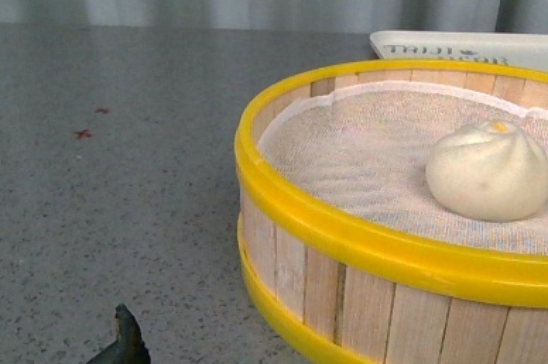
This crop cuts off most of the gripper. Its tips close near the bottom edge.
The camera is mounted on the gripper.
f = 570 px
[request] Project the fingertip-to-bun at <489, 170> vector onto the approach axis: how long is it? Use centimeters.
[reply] 15.3 cm
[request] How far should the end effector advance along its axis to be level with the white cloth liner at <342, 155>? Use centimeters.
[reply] 21.2 cm
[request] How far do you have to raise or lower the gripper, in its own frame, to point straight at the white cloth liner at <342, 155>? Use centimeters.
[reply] 4.8 cm down
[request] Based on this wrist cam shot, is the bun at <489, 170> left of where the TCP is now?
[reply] no
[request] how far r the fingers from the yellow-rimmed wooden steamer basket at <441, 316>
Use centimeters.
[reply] 8.0 cm
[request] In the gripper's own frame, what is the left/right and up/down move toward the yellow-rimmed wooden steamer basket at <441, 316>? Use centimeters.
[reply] 2.7 cm to the right, 4.2 cm down
